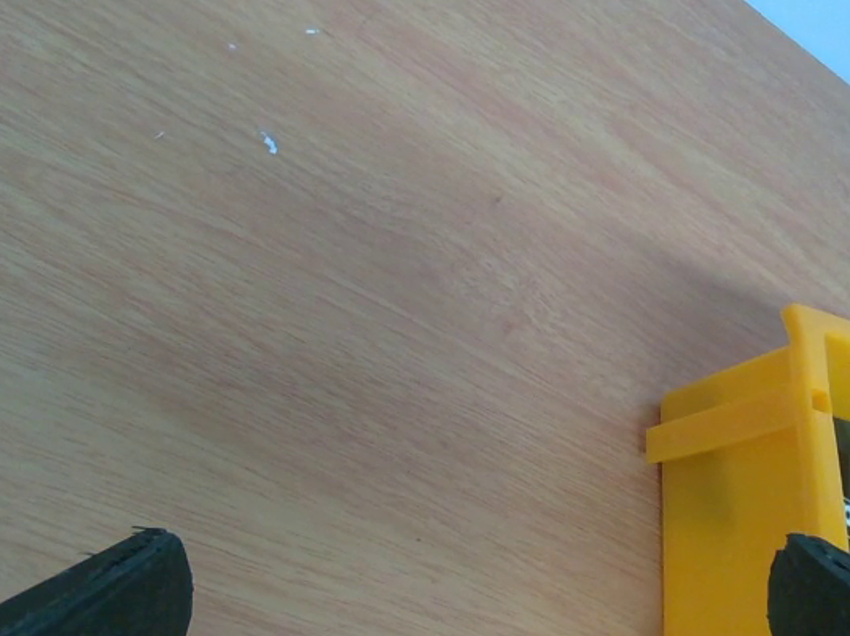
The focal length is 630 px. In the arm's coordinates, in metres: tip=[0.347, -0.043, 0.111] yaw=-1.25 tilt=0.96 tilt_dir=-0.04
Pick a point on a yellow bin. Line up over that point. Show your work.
Yellow bin: pixel (744, 447)
Where the gripper would land: (320, 597)
Error right in the picture ≈ 0.124 m
Error up in the picture ≈ 0.049 m
Picture right, in the arm's axes = (cos(yaw), sin(yaw)) = (cos(-1.25), sin(-1.25)) = (0.315, -0.949)
Picture up, in the arm's axes = (-sin(yaw), cos(yaw)) = (0.949, 0.315)
Move = error right × picture right + error up × picture up = 0.124 × (0.315, -0.949) + 0.049 × (0.949, 0.315) = (0.086, -0.102) m
New position = tip + move = (0.347, -0.043) + (0.086, -0.102) = (0.433, -0.145) m
Distance to move = √(0.086² + (-0.102)²) = 0.133 m
Lined up before the move (within 0.02 m)? 0.133 ≥ 0.02, so no
